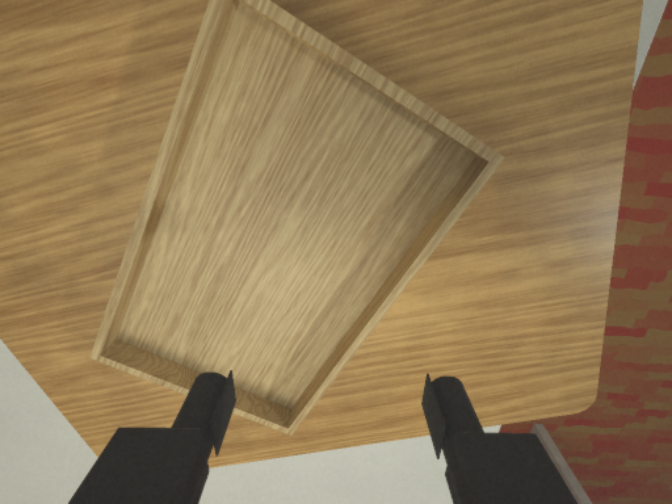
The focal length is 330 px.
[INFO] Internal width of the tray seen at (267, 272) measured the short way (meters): 0.13
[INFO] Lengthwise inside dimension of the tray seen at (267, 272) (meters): 0.20
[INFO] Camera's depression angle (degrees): 65
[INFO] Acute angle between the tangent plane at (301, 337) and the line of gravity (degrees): 90
